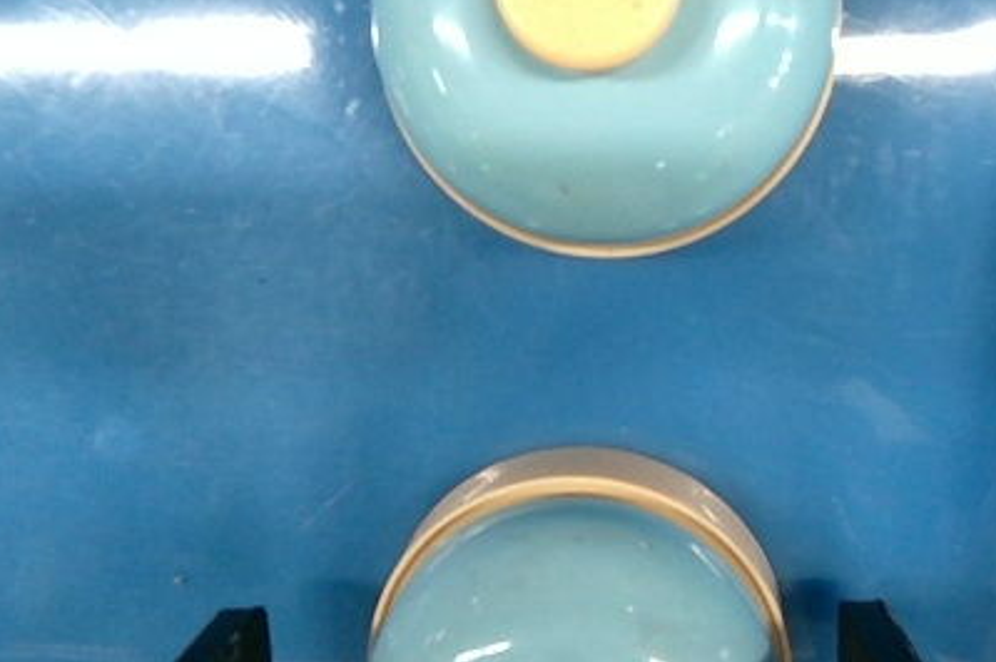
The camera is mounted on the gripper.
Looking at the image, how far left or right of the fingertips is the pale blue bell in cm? right 0.9 cm
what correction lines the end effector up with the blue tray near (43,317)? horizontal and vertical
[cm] left 8.0 cm, up 5.3 cm
